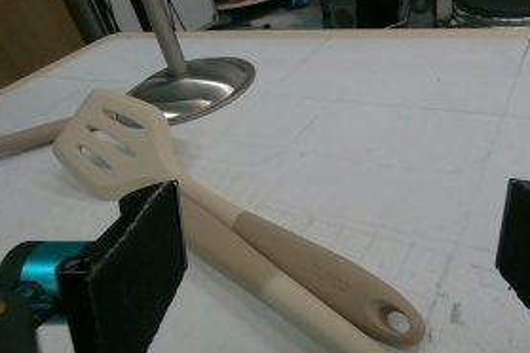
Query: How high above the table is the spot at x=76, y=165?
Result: Relative to the table, the height of the spot at x=76, y=165 is 0.020 m.
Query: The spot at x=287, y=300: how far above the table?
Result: Measured up from the table, the spot at x=287, y=300 is at 0.017 m.
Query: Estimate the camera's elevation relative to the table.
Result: The lens's height over the table is 0.164 m.
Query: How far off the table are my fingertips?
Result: To bring its tips level with the table, the hand must descend 0.088 m.
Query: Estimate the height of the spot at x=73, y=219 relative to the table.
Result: Measured up from the table, the spot at x=73, y=219 is at 0.000 m.
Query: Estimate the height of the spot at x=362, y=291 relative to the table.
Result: Measured up from the table, the spot at x=362, y=291 is at 0.019 m.
